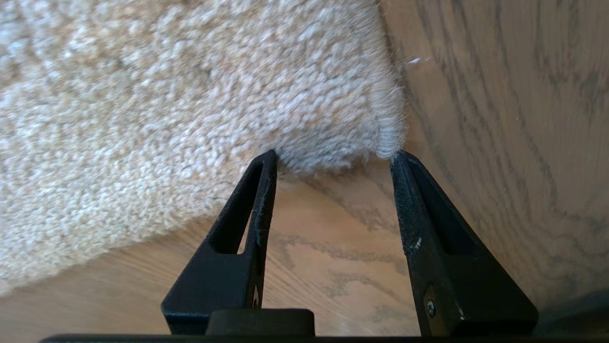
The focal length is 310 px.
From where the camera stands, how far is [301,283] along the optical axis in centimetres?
23.3

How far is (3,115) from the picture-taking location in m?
0.115

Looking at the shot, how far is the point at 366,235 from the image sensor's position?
0.594 ft

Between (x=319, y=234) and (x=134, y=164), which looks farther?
(x=319, y=234)

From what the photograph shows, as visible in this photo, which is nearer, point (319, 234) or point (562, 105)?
point (562, 105)

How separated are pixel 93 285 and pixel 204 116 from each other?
0.609 ft

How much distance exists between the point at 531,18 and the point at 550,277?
22.6 cm

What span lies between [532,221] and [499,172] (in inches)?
2.26

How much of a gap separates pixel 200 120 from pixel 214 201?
4.9cm

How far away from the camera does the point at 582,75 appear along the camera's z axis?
10.2cm

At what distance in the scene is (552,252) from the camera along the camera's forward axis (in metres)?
0.201

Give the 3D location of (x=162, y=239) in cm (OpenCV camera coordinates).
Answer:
(-8.3, 3.6, 18.0)

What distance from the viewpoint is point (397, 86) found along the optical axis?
4.43 inches

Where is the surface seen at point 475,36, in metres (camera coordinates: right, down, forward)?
(0.052, -0.043, 0.091)

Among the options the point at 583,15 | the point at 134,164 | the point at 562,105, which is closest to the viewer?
the point at 583,15

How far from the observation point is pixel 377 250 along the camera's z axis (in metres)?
0.196

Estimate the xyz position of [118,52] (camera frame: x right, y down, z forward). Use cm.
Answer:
(-6.1, -4.1, 9.9)

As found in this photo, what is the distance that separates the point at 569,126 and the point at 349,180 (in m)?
0.089

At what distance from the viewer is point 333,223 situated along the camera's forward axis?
0.171 m

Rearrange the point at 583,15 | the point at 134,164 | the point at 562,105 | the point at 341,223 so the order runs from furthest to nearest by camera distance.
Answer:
the point at 341,223 → the point at 134,164 → the point at 562,105 → the point at 583,15

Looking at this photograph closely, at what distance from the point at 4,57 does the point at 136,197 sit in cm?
7.3

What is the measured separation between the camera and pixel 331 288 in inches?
9.56
